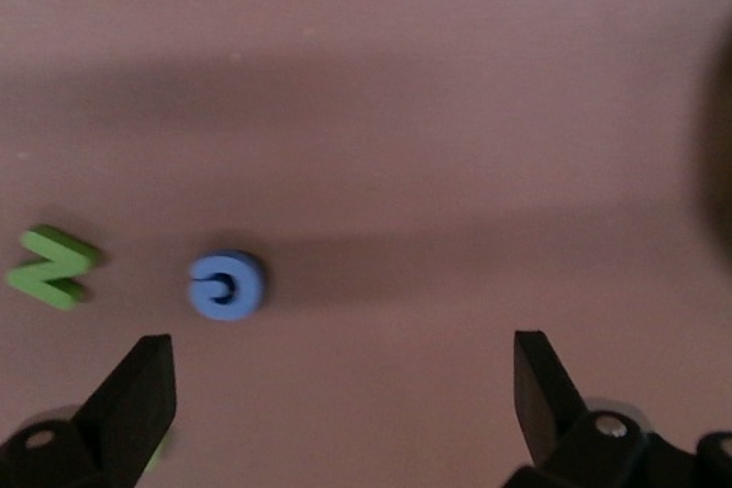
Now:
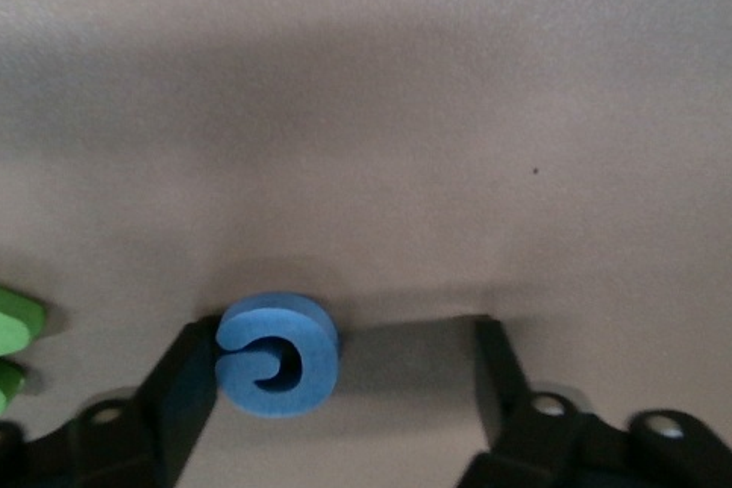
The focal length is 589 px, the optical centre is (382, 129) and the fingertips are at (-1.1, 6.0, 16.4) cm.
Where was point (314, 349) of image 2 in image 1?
[246, 281]
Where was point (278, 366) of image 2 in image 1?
[224, 289]
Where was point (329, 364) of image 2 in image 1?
[254, 289]
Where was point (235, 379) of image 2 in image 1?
[199, 296]
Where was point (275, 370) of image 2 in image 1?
[222, 292]
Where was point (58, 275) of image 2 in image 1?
[107, 233]
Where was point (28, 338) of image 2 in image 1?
[86, 267]
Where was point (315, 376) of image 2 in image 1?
[246, 296]
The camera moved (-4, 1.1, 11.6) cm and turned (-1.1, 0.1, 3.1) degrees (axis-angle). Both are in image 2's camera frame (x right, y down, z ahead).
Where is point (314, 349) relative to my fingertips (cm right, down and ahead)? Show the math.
In image 1: (246, 281)
Lens distortion: small
Without the rotation = (246, 281) rotated by (1.1, -0.1, -3.1) degrees = (254, 276)
Parallax in y = 276 - 349 = -73 px
Pixels from centre = 276 - 129 = 147 px
Depth = (focal length * move down - pixels from centre * move ahead) / parallax = (589 * 1.1 - 147 * 11.6) / (-73) = (647.9 - 1705.2) / (-73) = -1057.3 / (-73) = 14.5 cm
Right of the camera = (x - centre x) * depth / focal length = (314 - 382) * 14.5 / 589 = -1.7 cm
Down from the camera = (y - centre y) * depth / focal length = (349 - 129) * 14.5 / 589 = 5.4 cm
Offset = (right, down, depth) - fingertips = (-1.7, 5.4, 14.5) - (-1.1, 6.0, 16.4) = (-0.6, -0.6, -1.9) cm
Would the fingertips close on that exact spot? yes
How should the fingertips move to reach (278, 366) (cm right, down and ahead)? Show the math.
In image 1: (224, 289)
Lens distortion: small
Without the rotation = (224, 289) rotated by (1.1, -0.1, -3.1) degrees = (232, 285)
Parallax in y = 285 - 366 = -81 px
Pixels from centre = 285 - 129 = 156 px
Depth = (focal length * move down - pixels from centre * move ahead) / parallax = (589 * 1.1 - 156 * 11.6) / (-81) = (647.9 - 1809.6) / (-81) = -1161.7 / (-81) = 14.3 cm
Right of the camera = (x - centre x) * depth / focal length = (278 - 382) * 14.3 / 589 = -2.5 cm
Down from the camera = (y - centre y) * depth / focal length = (366 - 129) * 14.3 / 589 = 5.8 cm
Offset = (right, down, depth) - fingertips = (-2.5, 5.8, 14.3) - (-1.1, 6.0, 16.4) = (-1.4, -0.2, -2.1) cm
Would the fingertips close on that exact spot? yes
